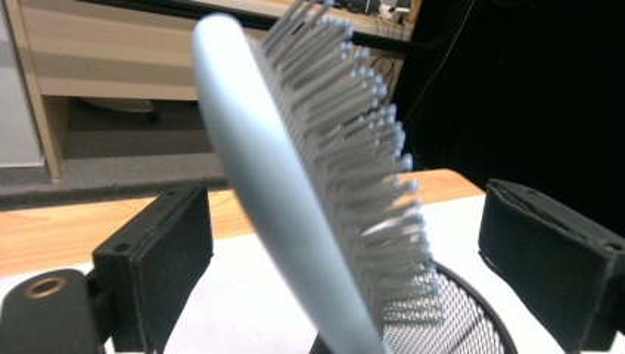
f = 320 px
Which is farther away in this picture, the spot at (128, 202) or the spot at (242, 334)?
=> The spot at (128, 202).
what is distance of the spot at (220, 207) to the camera
=> Approx. 13.8 inches.
Tell me how far into the scene the spot at (463, 149) sits, measured from the camera.
=> Approx. 55.1 inches.
Range to the spot at (482, 74)?
=> Approx. 51.3 inches.
How far away does the spot at (451, 192) sit from the point where this was shot?
=> Approx. 19.5 inches.
